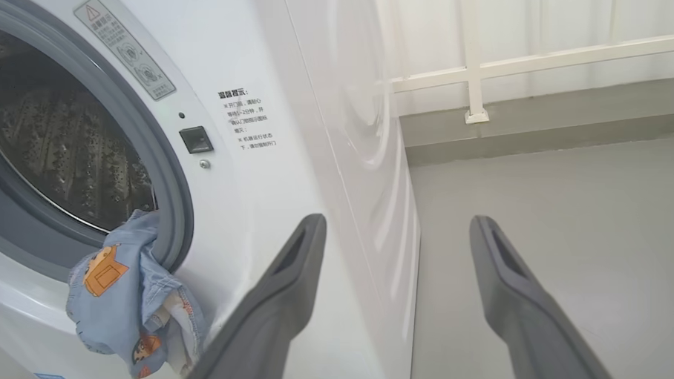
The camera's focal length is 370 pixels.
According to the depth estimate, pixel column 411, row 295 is 62.4 cm from the camera.
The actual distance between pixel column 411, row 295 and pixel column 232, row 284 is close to 33.8 cm.
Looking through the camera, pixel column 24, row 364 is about 60.8 cm away.
